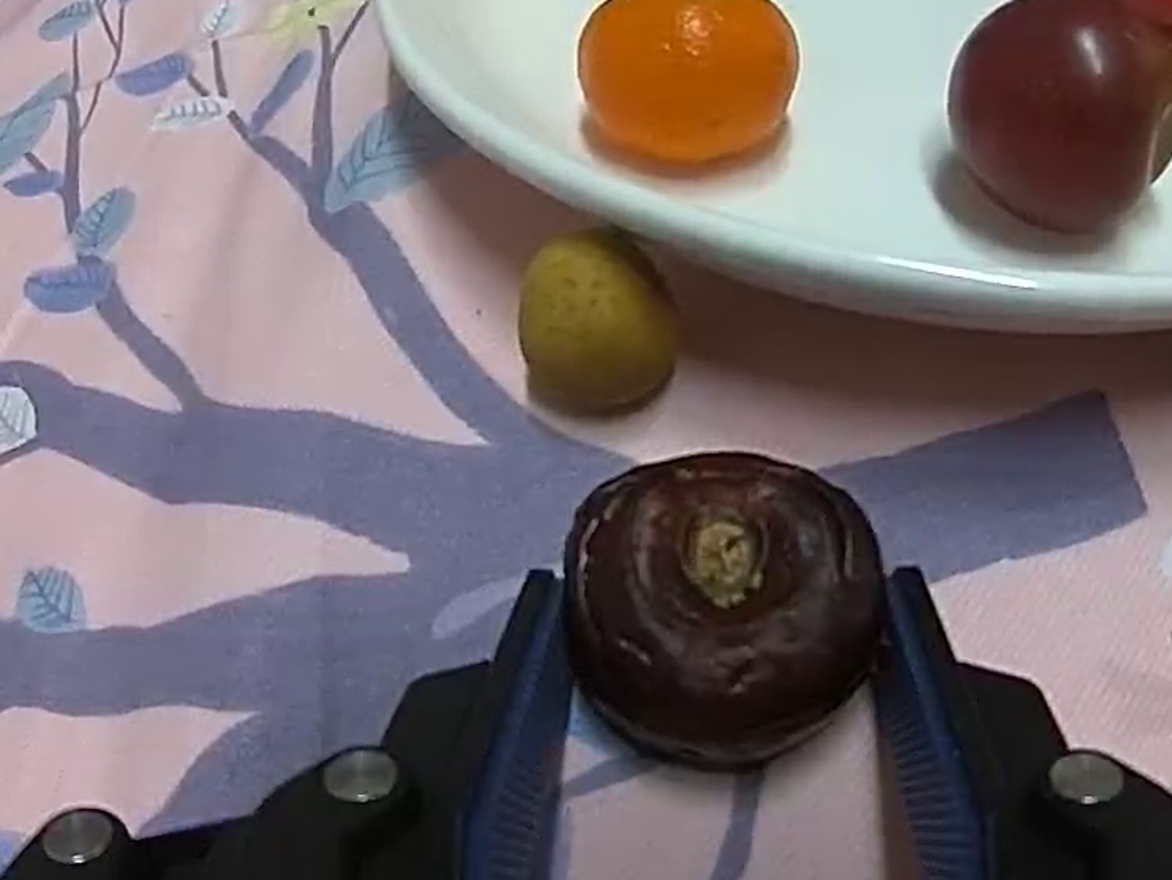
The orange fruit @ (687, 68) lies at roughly 15.6 centimetres from the camera.
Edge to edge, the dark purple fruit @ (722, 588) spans 3.8 centimetres.
